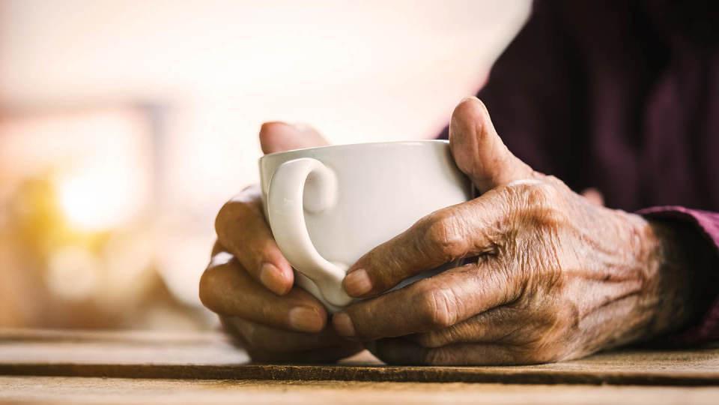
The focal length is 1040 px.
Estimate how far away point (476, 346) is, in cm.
50.4
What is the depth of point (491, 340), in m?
0.502
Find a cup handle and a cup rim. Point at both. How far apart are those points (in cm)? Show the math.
Cup handle: pixel (296, 226), depth ~ 46.8 cm
Cup rim: pixel (360, 144), depth ~ 47.2 cm
Offset across the image ~ 4.7 cm
Depth offset = 47.2 - 46.8 = 0.4 cm
Total distance = sqrt(offset across the image**2 + depth offset**2) = sqrt(4.7**2 + 0.4**2) = 4.7 cm
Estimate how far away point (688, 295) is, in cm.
61.0
